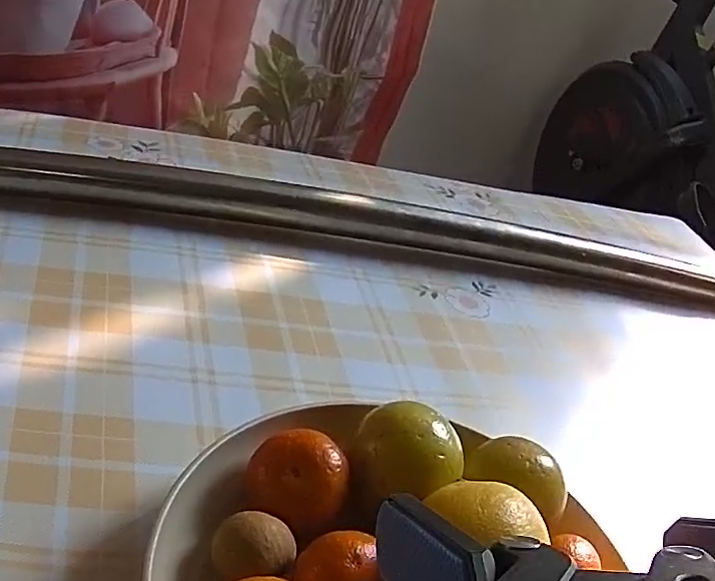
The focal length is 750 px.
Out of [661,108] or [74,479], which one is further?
[661,108]

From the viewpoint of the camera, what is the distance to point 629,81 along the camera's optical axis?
1.384 metres

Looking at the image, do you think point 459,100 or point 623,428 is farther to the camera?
point 459,100

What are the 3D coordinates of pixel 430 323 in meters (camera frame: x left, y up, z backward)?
(-0.042, -0.018, -0.430)

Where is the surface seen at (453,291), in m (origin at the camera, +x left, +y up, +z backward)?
(-0.061, 0.000, -0.471)

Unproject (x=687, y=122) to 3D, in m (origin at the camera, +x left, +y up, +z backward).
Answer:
(-0.608, 0.297, -1.239)

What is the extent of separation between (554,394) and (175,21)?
0.612 meters

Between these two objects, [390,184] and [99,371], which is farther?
[390,184]

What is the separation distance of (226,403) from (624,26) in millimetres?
1614

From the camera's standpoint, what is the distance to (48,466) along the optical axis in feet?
0.841

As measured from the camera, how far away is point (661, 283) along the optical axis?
571mm

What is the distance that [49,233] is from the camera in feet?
1.247

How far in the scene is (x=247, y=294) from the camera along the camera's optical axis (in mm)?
393

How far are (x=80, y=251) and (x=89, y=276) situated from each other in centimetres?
2.4

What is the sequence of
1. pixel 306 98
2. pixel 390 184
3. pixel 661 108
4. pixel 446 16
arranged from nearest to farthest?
pixel 390 184, pixel 306 98, pixel 661 108, pixel 446 16

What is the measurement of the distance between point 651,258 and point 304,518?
0.418 meters

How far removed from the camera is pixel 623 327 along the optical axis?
0.511 m

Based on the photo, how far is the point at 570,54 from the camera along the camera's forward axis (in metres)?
1.627

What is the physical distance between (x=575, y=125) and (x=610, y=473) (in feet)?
4.199

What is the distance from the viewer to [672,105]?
127.7 centimetres

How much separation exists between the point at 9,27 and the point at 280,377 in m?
0.497

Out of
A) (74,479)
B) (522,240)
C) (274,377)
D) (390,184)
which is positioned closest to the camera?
(74,479)

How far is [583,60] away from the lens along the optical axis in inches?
64.58
